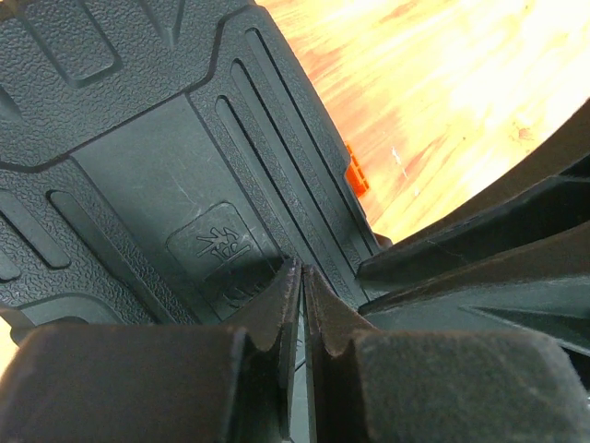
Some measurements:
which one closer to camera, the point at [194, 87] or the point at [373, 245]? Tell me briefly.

Closer: the point at [194, 87]

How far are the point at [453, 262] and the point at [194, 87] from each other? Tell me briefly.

Best guess: 11.6 centimetres.

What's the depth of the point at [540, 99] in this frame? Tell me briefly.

32.7 centimetres.

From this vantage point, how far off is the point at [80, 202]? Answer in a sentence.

The point at [80, 202] sits about 11.2 centimetres away.

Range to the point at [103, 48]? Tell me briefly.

Estimated at 11.1 centimetres.

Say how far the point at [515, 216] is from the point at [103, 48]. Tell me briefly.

approx 14.6 centimetres

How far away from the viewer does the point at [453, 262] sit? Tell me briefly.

Maybe 13.9 centimetres.

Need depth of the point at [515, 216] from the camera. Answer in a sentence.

The depth is 12.3 centimetres.

